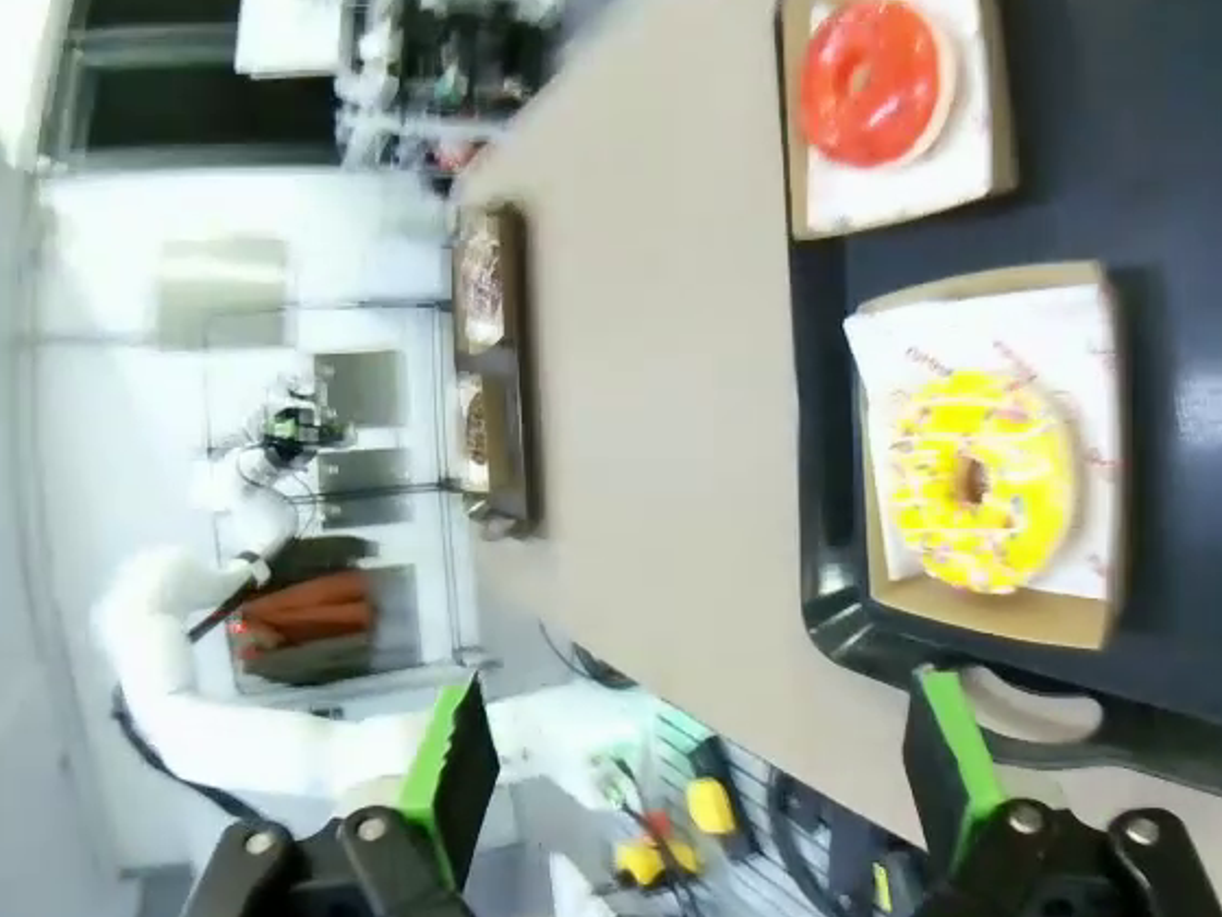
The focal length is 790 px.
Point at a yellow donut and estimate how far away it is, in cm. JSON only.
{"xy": [980, 446], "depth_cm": 31.1}
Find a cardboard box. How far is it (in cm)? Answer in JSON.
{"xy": [1035, 616], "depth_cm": 32.0}
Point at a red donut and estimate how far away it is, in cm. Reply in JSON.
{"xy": [876, 86], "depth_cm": 33.2}
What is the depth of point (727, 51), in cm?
49.5
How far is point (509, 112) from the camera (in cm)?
300.1
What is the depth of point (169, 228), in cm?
343.2
